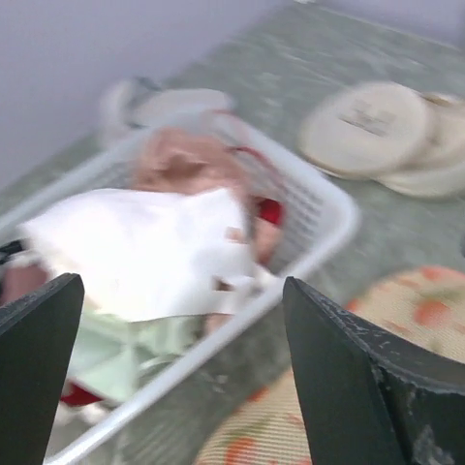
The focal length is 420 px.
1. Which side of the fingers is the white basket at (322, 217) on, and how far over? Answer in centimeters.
Probably 12.0 cm right.
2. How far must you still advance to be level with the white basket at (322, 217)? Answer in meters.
Something like 0.183 m.
